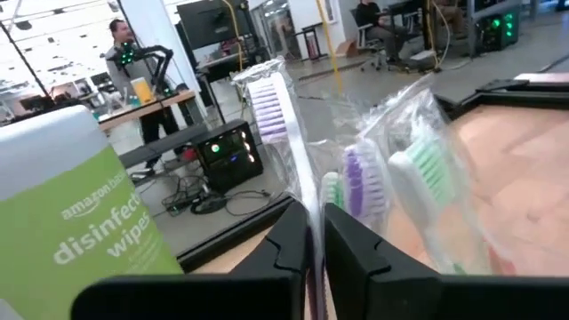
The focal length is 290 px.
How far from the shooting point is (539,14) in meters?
5.000

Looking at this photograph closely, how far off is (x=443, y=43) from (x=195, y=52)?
3.447 m

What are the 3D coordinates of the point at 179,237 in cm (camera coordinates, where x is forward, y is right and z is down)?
(203.4, -76.3, 53.0)

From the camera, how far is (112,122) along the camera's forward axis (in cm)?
215.3

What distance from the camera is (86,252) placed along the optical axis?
0.590 feet

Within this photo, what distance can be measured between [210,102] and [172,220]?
1.205 metres

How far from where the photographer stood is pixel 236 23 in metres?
2.422

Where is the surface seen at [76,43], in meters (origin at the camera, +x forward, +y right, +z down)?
(3.762, -2.771, -1.582)

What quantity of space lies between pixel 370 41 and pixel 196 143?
12.778 ft

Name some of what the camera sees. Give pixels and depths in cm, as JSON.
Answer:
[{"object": "wrapped purple toothbrush", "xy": [270, 112], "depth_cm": 11.9}]

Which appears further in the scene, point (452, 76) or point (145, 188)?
point (452, 76)

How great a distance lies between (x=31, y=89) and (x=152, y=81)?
7.834ft

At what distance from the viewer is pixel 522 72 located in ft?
9.460

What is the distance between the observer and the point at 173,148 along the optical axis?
2.440 meters

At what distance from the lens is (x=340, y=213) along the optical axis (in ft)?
0.311

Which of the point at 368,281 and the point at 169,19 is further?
the point at 169,19

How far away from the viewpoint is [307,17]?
5754mm

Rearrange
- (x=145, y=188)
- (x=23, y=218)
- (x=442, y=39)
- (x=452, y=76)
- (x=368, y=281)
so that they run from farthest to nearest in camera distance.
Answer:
(x=442, y=39) → (x=452, y=76) → (x=145, y=188) → (x=23, y=218) → (x=368, y=281)
